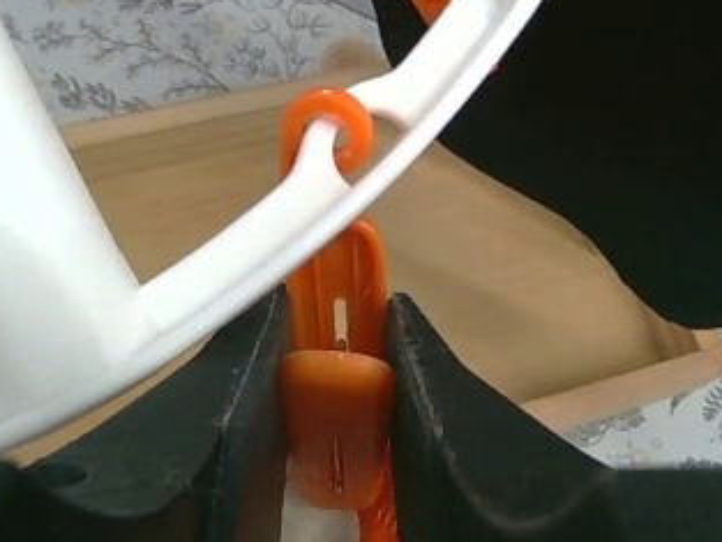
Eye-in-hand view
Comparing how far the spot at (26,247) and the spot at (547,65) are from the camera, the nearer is the spot at (26,247).
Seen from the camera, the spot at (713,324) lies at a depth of 15.4 inches.
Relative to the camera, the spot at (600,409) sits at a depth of 19.8 inches.
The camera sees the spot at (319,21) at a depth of 24.3 inches.
